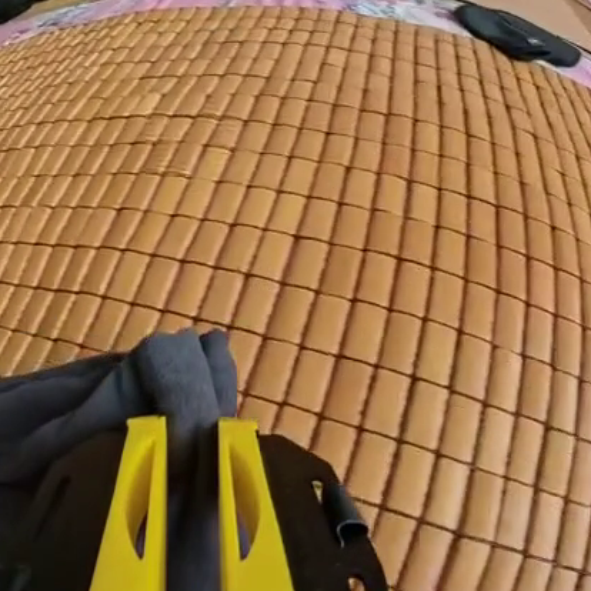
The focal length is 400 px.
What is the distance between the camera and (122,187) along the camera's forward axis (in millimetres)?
325

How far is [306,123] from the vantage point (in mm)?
364

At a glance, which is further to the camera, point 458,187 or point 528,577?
point 458,187

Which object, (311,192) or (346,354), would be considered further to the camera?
(311,192)

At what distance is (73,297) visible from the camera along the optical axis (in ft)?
0.894

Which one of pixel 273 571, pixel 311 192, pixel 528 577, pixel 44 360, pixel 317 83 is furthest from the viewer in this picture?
pixel 317 83

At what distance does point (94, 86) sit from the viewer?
42.2 centimetres

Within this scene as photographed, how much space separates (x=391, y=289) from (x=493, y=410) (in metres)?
0.101

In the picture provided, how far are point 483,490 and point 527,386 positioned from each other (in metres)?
0.076

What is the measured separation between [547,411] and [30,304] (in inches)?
15.01

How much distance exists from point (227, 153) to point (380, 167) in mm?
126

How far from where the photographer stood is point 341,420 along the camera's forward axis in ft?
0.748

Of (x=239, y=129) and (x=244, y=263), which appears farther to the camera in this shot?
(x=239, y=129)

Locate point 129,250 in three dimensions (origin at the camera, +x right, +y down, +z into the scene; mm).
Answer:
(-123, -39, 291)

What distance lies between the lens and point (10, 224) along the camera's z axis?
0.316 meters

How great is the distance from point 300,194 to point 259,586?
0.955 feet

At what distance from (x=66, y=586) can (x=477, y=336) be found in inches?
10.48

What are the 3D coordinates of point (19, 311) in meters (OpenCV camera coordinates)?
(-0.216, 0.001, 0.269)

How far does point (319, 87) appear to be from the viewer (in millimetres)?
394

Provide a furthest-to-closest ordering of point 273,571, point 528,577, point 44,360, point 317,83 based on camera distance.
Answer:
point 317,83 → point 44,360 → point 528,577 → point 273,571

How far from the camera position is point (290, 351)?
0.250 meters

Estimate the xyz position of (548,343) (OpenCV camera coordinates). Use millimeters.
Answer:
(179, 21, 260)

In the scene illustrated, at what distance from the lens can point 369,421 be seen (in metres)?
0.228
